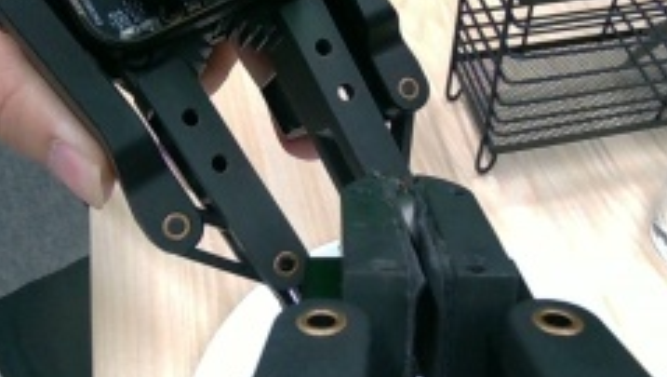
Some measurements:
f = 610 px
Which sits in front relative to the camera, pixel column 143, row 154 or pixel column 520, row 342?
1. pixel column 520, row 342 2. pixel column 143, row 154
1.
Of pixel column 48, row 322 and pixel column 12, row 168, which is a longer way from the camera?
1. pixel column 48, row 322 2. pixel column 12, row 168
2.
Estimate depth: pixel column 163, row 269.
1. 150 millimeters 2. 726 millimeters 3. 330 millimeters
3.
